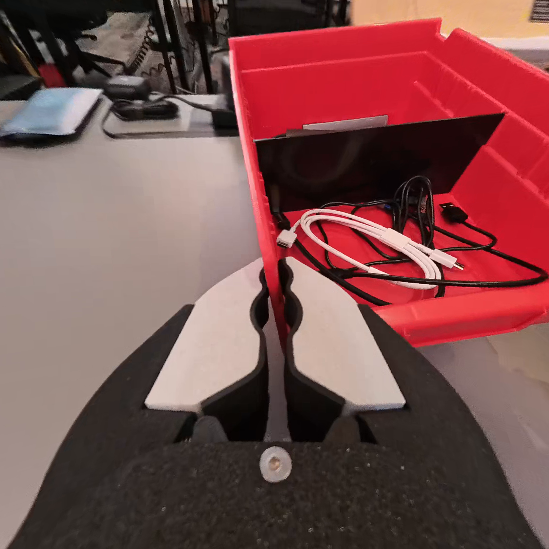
How far back from the lens is the blue pouch at (47, 110) in inches? Answer in JSON. Answer: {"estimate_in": 17.3}
Is the black divider at (374, 157) further back in the scene than the grey table at (102, 239)? Answer in JSON. Answer: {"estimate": false}
Give me the depth of the spot at (171, 39). Answer in inches. Answer in JSON. Answer: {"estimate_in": 79.5}
Out of the spot at (95, 265) and the spot at (260, 324), which is closer in? Answer in JSON. Answer: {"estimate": "spot at (260, 324)"}
Can you tell how far the red bin at (340, 55) is from the camera in inches? Answer in JSON. Answer: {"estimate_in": 10.7}
distance from the grey table at (102, 239) to the blue pouch at (47, 110) in inches? Answer in JSON. Answer: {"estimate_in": 12.8}
